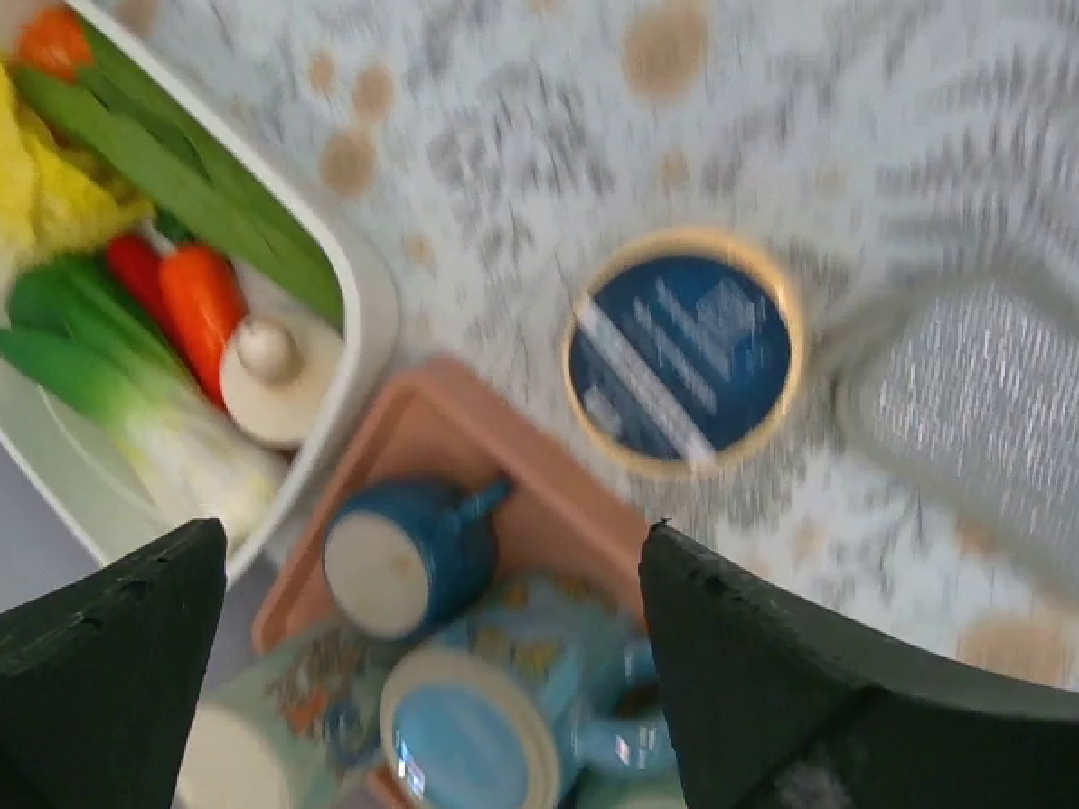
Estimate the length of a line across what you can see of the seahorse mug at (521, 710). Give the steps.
Physical size ≈ 8.2 cm
Edge pixels: (473, 611), (563, 796)
Apparent size = √((563 − 473)² + (796 − 611)²) = 206 px
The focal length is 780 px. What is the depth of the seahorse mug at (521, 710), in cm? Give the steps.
Depth = focal length × physical size / apparent size = 780 × 8.2 / 206 = 31.0 cm
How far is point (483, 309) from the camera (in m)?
0.418
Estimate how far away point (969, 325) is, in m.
0.297
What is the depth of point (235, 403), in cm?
44.6
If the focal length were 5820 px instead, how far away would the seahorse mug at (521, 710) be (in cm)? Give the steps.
Depth = focal length × physical size / apparent size = 5820 × 8.2 / 206 = 231.7 cm
